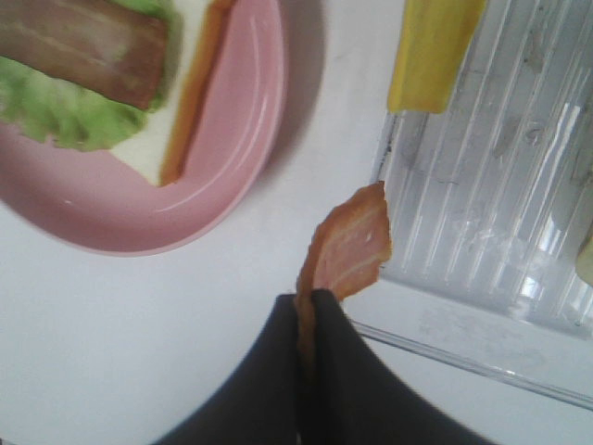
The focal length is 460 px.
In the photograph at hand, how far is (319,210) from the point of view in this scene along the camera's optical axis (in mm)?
251

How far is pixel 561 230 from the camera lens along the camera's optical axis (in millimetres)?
224

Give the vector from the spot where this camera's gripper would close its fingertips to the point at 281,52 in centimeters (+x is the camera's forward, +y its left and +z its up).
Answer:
(8.2, 0.7, 9.8)

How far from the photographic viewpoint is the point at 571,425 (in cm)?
25.0

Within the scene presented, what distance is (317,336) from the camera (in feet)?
0.312

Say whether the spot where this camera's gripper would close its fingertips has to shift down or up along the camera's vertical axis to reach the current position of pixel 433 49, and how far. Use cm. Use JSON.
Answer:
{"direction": "up", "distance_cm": 9.2}

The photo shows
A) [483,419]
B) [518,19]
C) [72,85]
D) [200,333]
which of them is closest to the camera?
[518,19]

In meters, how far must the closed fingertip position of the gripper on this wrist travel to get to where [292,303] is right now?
0.014

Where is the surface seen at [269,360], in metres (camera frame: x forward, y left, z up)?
(0.085, 0.005, -0.028)

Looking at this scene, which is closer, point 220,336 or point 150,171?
point 150,171

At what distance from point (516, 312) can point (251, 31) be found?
0.636ft

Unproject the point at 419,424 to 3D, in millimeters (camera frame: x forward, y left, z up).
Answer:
(64, -17, -30)

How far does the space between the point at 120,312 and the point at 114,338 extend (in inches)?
0.85

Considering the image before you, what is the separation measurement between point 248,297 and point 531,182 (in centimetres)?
16.4

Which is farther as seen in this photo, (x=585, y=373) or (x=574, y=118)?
(x=585, y=373)

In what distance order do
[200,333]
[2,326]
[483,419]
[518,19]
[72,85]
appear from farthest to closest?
[2,326]
[200,333]
[483,419]
[72,85]
[518,19]

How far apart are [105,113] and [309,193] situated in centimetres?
11.2

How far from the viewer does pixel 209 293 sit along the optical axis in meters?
0.283

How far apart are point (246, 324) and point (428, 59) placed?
0.183 m

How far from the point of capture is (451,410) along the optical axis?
0.265 meters

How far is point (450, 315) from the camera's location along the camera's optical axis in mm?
249

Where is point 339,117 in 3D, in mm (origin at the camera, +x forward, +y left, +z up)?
(234, -21, 45)

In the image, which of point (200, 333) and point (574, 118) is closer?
point (574, 118)

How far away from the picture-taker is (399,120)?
22.7cm

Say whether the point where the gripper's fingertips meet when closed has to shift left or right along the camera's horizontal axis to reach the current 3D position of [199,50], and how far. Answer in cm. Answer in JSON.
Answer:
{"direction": "left", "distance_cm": 4.6}

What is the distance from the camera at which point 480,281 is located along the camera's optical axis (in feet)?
0.788
